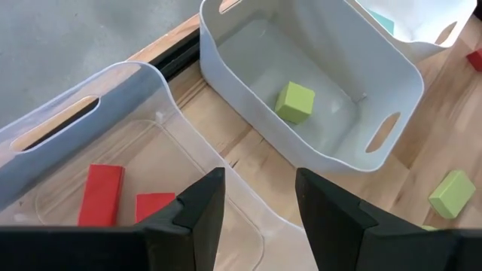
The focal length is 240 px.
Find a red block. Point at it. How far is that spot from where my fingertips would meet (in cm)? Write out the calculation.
Where the fingertips would meet: at (265, 180), depth: about 11.0 cm
Red block: at (98, 215), depth: about 18.9 cm
Forward = object depth - fingertip depth = 18.9 - 11.0 = 7.9 cm
Right of the fingertips: about -12.3 cm
Down from the fingertips: about 4.2 cm
Total distance = sqrt(forward^2 + right^2 + down^2) = sqrt(7.9^2 + (-12.3)^2 + 4.2^2) = 15.2 cm
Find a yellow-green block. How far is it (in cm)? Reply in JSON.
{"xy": [449, 198], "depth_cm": 29.2}
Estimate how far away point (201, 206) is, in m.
0.069
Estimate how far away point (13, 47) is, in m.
1.058
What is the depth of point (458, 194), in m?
0.296
